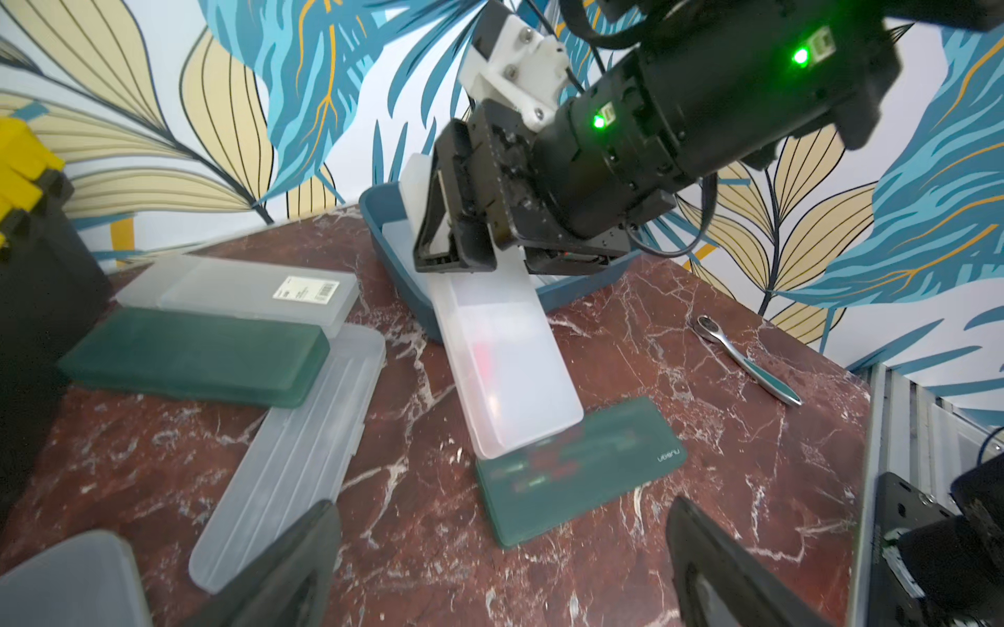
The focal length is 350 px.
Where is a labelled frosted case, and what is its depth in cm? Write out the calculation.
Location: (294, 464)
Edge pixels: (253, 440), (340, 487)
Apparent span = √((340 − 253)² + (487 − 440)²) = 99 px
Real span ≈ 8.0 cm
Depth = focal length × real span / apparent span = 350 × 8.0 / 99 = 28.3 cm
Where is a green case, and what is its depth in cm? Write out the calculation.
Location: (172, 353)
Edge pixels: (190, 399), (198, 314)
Apparent span = √((198 − 190)² + (399 − 314)²) = 85 px
Real span ≈ 7.8 cm
Depth = focal length × real span / apparent span = 350 × 7.8 / 85 = 32.1 cm
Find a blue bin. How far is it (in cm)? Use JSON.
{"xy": [381, 205], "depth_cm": 47.2}
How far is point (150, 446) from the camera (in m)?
0.28
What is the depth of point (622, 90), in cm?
13.6
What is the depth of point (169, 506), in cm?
26.2
